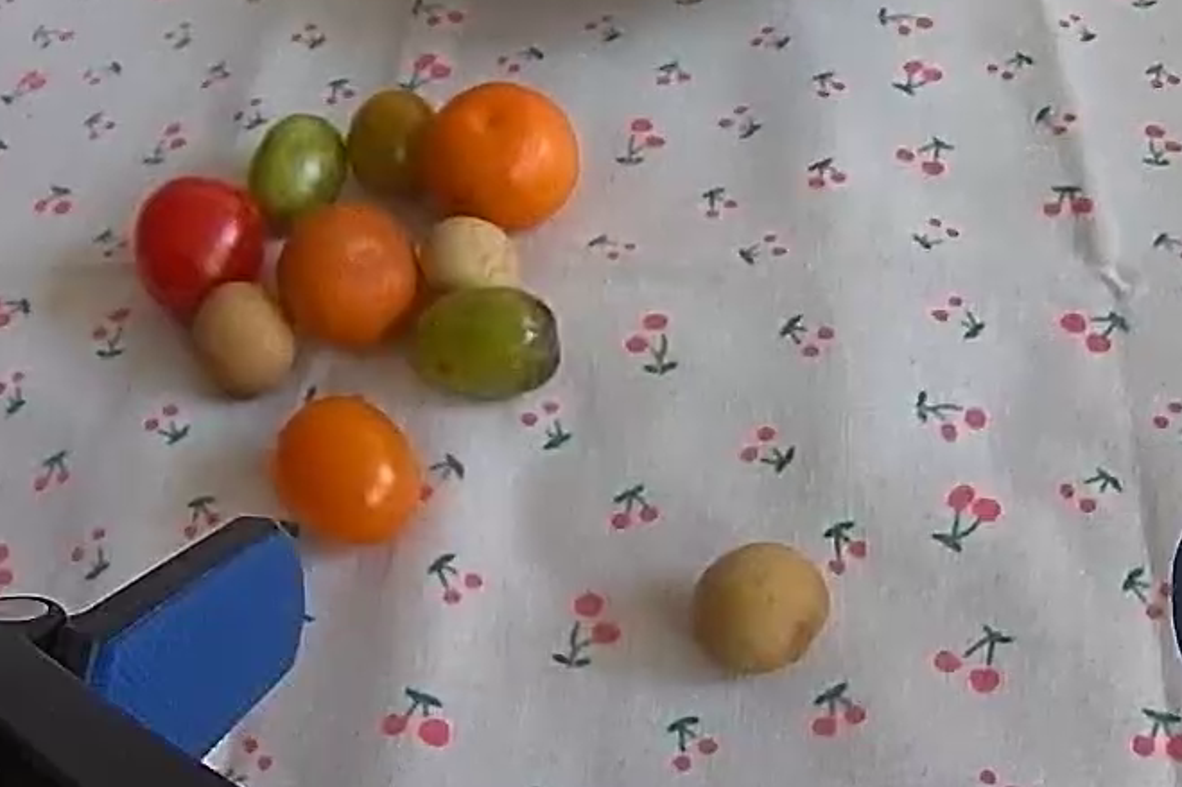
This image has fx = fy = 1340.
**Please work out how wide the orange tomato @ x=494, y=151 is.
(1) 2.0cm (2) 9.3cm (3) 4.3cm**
(3)

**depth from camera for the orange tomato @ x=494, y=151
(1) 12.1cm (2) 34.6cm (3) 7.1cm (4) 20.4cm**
(2)

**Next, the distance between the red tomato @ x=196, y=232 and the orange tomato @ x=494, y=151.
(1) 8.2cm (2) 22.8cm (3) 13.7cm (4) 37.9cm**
(1)

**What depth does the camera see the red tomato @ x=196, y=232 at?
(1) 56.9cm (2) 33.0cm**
(2)

